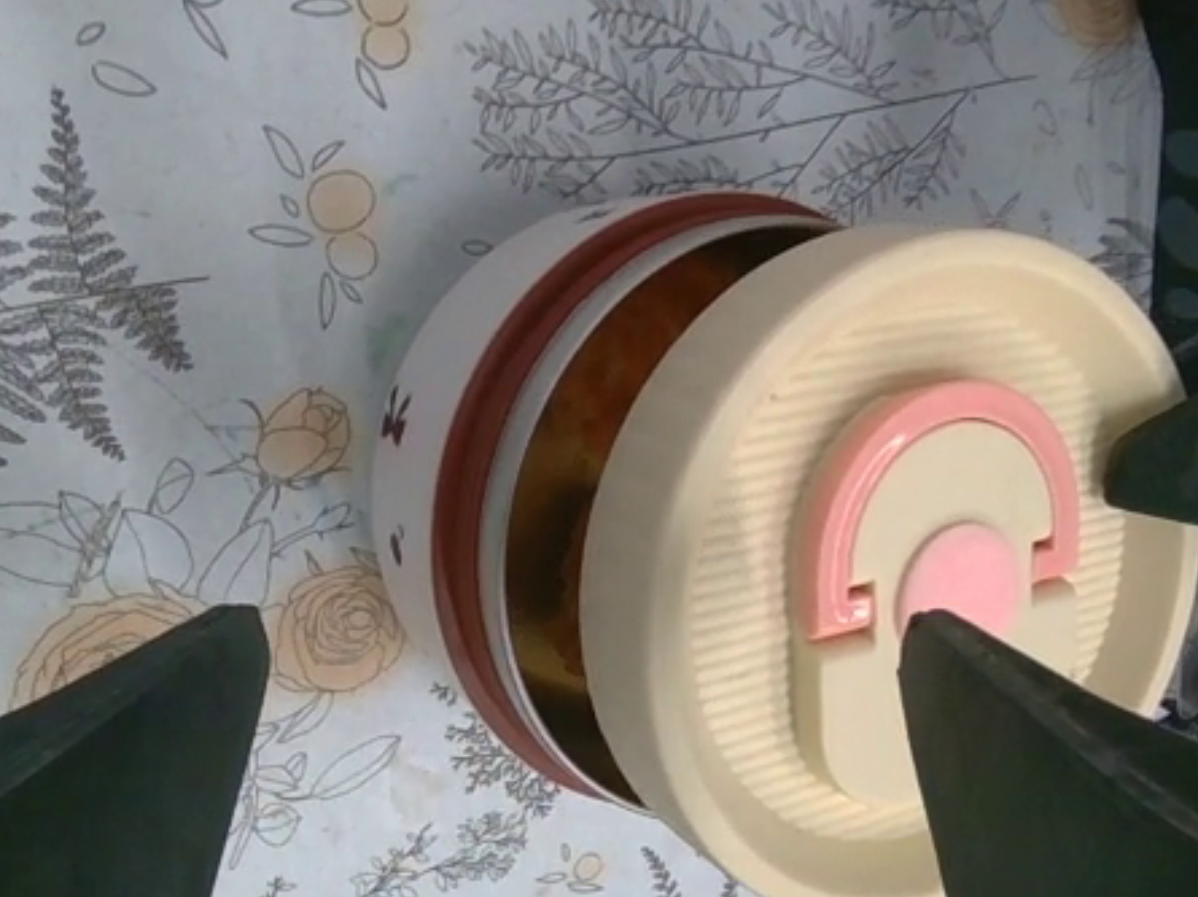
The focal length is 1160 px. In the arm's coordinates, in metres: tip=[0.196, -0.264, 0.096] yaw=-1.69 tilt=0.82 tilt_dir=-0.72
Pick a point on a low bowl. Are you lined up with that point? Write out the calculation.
Low bowl: pixel (459, 402)
Spot straight below the gripper: (448, 550)
Offset right in the picture: about 0.005 m
Offset up in the picture: about 0.023 m
Picture right, in the arm's axes = (cos(yaw), sin(yaw)) = (cos(-1.69), sin(-1.69)) = (-0.119, -0.993)
Picture up, in the arm's axes = (-sin(yaw), cos(yaw)) = (0.993, -0.119)
Move = offset right * picture right + offset up * picture up = 0.005 * (-0.119, -0.993) + 0.023 * (0.993, -0.119) = (0.022, -0.008) m
Goal = tip + move = (0.196, -0.264) + (0.022, -0.008) = (0.218, -0.272) m
Distance to move = sqrt(0.022^2 + (-0.008)^2) = 0.023 m
Lined up (within 0.02 m)? 0.023 >= 0.02, so no
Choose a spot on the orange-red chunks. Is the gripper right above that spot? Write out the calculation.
Orange-red chunks: pixel (596, 443)
Spot straight below the gripper: (448, 550)
Offset right in the picture: about 0.018 m
Offset up in the picture: about 0.018 m
Picture right, in the arm's axes = (cos(yaw), sin(yaw)) = (cos(-1.69), sin(-1.69)) = (-0.119, -0.993)
Picture up, in the arm's axes = (-sin(yaw), cos(yaw)) = (0.993, -0.119)
Move = offset right * picture right + offset up * picture up = 0.018 * (-0.119, -0.993) + 0.018 * (0.993, -0.119) = (0.016, -0.020) m
Goal = tip + move = (0.196, -0.264) + (0.016, -0.020) = (0.212, -0.284) m
Distance to move = sqrt(0.016^2 + (-0.020)^2) = 0.026 m
Lined up (within 0.02 m)? 0.026 >= 0.02, so no
